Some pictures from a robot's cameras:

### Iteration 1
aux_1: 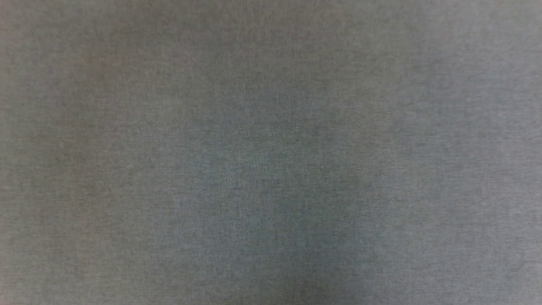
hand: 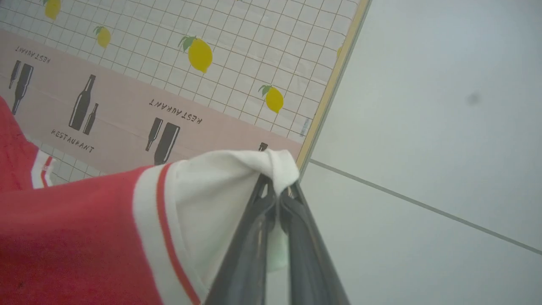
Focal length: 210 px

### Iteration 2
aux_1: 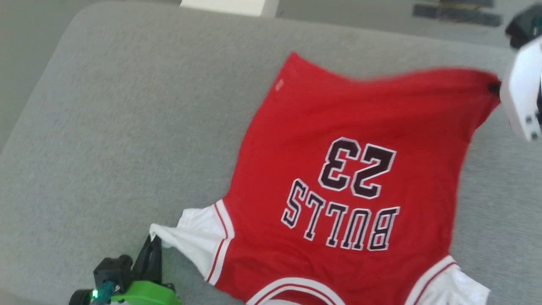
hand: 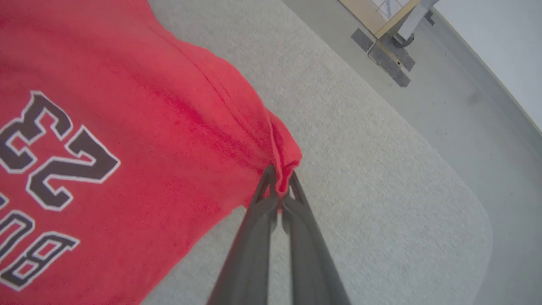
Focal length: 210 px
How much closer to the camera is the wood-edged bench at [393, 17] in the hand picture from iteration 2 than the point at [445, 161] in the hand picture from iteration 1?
0.112 meters.
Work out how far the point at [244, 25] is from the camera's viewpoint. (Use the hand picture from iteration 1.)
0.631 meters.
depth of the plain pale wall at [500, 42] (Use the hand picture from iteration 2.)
0.620 meters.
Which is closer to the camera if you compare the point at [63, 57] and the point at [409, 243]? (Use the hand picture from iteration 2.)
The point at [63, 57].
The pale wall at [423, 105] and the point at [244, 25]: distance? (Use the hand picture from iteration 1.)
0.675 meters.
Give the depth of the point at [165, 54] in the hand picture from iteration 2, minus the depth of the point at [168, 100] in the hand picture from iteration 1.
-0.455 meters.
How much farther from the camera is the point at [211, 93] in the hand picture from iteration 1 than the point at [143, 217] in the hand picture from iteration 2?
0.450 meters.
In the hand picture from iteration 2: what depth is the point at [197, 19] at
0.219 meters.
